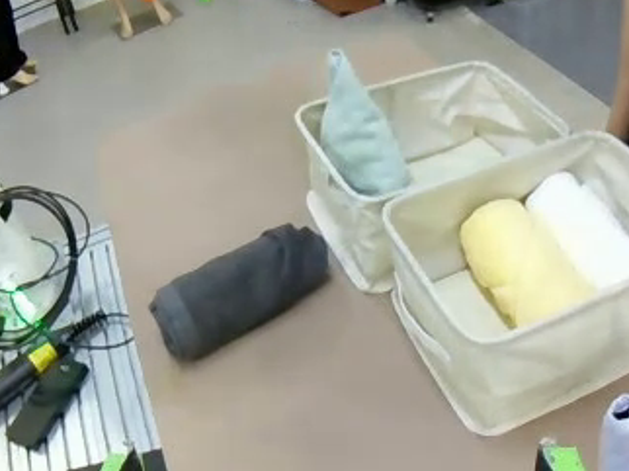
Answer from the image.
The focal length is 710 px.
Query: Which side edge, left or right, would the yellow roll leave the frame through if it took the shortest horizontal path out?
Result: right
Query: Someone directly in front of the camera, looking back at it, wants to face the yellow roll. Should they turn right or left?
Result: left
